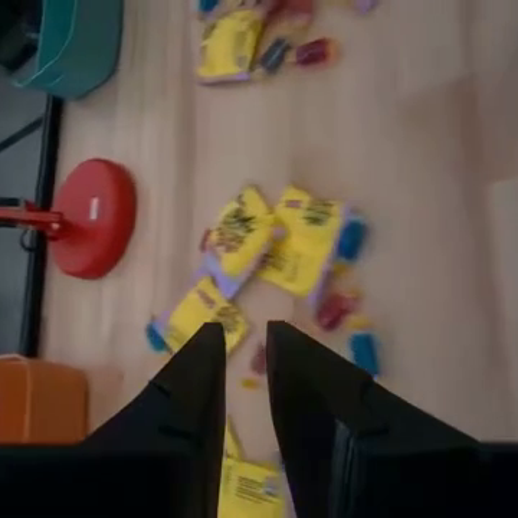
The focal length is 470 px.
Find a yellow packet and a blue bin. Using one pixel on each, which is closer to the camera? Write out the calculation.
Yellow packet: at (239, 239), depth ≈ 39.8 cm
Blue bin: at (82, 22), depth ≈ 56.0 cm
Comparison: 39.8 < 56.0
Closer to the camera: yellow packet
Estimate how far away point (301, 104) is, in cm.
39.7
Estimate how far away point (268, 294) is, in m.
0.385
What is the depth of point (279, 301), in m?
0.376
